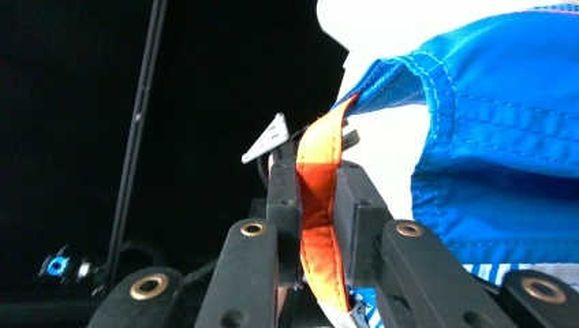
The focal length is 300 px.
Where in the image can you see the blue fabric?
(499, 156)

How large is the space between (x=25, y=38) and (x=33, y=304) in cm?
95.9

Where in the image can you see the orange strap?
(314, 205)

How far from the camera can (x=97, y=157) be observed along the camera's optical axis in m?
1.109

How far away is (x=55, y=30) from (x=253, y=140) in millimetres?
770

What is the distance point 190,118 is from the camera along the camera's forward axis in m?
1.182

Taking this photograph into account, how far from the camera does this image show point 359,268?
85 mm

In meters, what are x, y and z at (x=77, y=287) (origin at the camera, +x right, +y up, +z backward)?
(-0.885, -0.515, -1.232)

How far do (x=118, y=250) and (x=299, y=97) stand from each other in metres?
0.994

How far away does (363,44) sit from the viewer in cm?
57.7

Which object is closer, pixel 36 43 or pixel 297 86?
pixel 36 43

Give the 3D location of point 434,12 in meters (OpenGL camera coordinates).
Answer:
(0.212, 0.220, -0.426)

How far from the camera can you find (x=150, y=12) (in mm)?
1029

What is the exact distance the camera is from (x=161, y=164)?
3.916ft

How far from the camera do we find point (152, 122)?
1135mm

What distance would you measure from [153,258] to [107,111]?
0.652 meters

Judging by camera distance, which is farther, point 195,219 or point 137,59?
point 195,219

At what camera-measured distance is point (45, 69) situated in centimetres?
98.4
